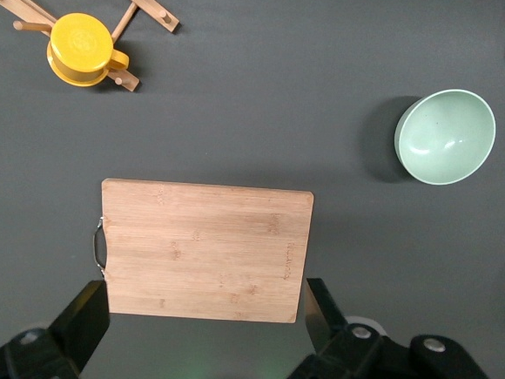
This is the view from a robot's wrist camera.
the cutting board @ (196, 250) separation from fingertips (inches) = 15.6
